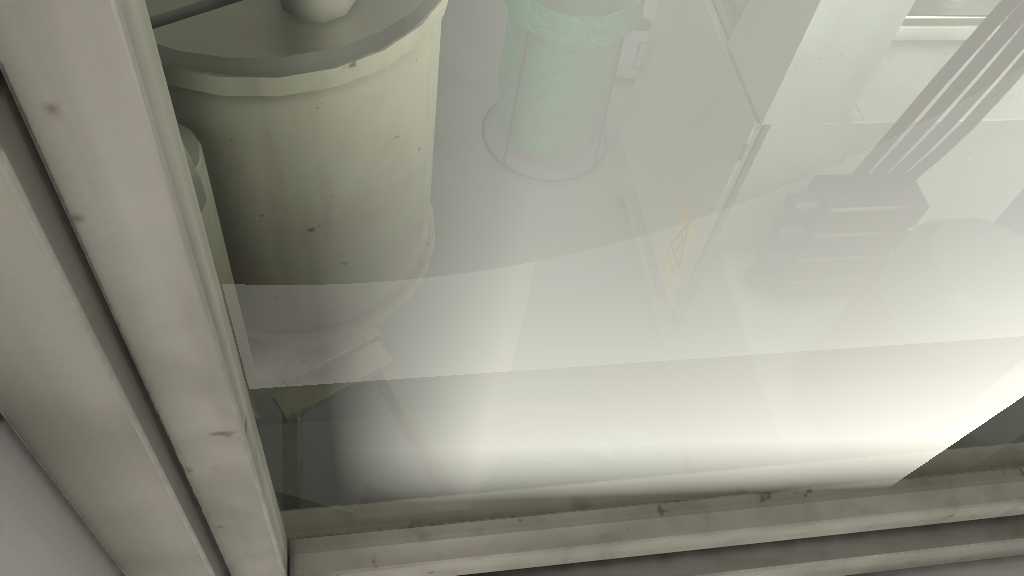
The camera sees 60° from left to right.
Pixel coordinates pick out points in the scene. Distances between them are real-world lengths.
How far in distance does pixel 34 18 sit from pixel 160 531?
0.332 m

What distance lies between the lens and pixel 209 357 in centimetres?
37.7

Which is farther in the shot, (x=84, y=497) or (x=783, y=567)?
(x=783, y=567)

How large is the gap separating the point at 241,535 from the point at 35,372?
0.787 feet

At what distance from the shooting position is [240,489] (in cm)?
49.1

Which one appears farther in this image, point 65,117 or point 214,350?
point 214,350

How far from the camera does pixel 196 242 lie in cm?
33.0

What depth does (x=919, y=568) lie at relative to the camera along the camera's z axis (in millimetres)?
778

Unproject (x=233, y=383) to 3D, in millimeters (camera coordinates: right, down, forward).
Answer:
(-127, 44, 409)

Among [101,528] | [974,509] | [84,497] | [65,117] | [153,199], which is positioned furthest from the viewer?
[974,509]

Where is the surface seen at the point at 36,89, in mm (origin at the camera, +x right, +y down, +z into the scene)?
(-133, -56, 250)

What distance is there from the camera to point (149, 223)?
302 millimetres

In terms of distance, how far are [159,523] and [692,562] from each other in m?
0.416

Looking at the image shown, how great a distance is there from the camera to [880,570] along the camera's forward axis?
0.770 meters

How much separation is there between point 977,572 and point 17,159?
2.662 ft

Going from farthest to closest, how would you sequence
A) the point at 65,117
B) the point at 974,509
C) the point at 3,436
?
the point at 974,509 > the point at 3,436 > the point at 65,117

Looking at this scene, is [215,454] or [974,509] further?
[974,509]

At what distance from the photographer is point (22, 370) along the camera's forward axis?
338mm

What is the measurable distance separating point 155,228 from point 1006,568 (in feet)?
2.573

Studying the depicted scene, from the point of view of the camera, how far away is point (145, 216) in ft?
0.981

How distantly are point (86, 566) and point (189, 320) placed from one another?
0.198 metres

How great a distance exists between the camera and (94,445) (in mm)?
394

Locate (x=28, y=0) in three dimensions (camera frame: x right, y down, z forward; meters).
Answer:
(-0.123, -0.073, 0.227)
